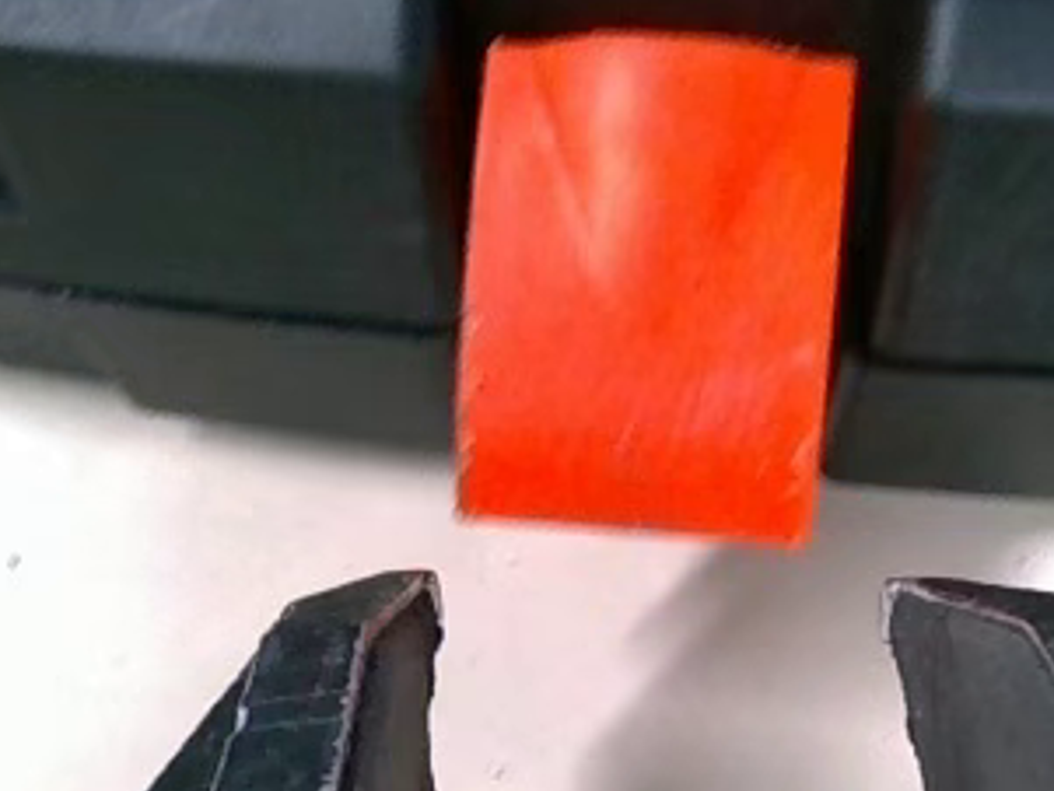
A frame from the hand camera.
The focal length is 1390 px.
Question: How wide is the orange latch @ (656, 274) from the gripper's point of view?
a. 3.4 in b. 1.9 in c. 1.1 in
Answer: c.

